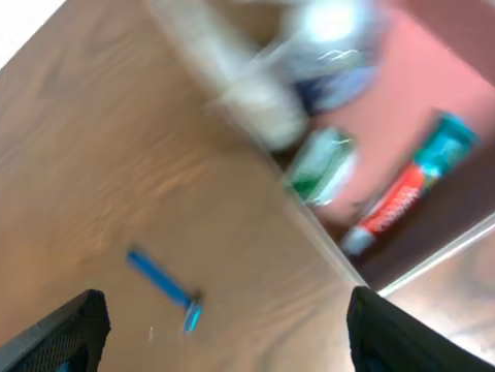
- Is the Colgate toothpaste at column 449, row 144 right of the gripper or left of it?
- Right.
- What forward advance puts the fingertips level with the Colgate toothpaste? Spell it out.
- Eight inches.
